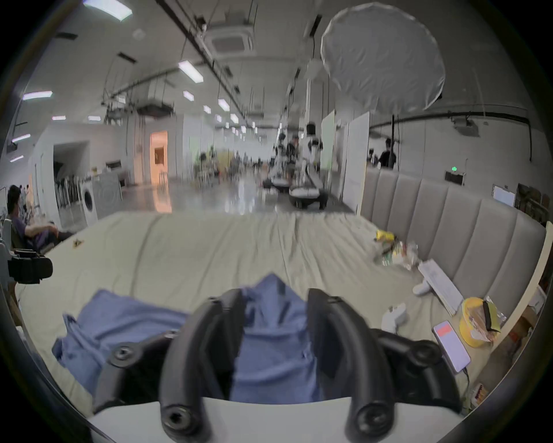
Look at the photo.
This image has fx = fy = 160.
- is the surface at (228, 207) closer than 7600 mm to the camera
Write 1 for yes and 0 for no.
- 1
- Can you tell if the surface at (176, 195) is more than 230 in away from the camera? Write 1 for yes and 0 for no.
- 0
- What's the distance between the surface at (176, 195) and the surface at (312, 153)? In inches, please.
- roughly 147.8 in
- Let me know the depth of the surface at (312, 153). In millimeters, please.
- 2563 mm or so.
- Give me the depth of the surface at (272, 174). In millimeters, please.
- Close to 4085 mm.
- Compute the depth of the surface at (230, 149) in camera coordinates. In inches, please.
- The surface at (230, 149) sits about 257.1 in away.
